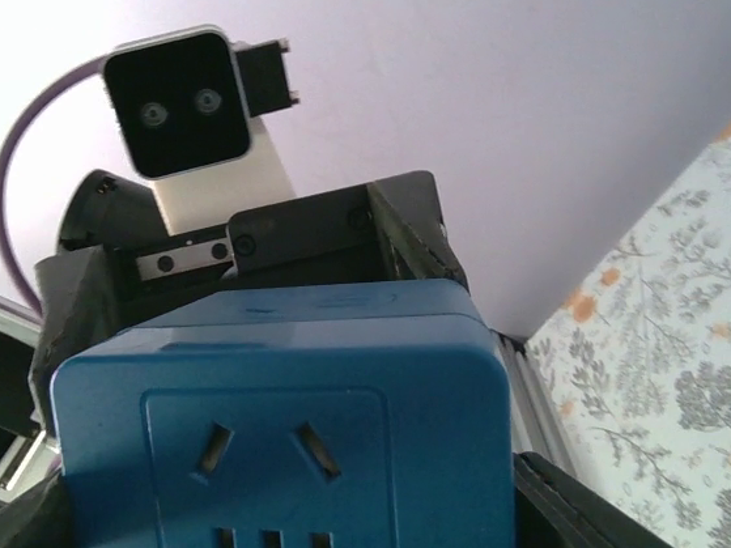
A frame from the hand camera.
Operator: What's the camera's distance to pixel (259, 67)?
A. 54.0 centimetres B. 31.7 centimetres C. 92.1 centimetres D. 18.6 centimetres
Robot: D. 18.6 centimetres
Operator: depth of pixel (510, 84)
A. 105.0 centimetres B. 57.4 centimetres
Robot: B. 57.4 centimetres
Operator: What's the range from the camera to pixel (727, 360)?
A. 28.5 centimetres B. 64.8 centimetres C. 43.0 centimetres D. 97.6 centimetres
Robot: C. 43.0 centimetres
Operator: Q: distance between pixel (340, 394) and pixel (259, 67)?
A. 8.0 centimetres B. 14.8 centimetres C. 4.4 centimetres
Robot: B. 14.8 centimetres
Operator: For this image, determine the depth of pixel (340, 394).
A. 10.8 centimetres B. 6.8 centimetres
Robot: B. 6.8 centimetres
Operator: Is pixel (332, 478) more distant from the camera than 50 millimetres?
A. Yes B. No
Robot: A. Yes
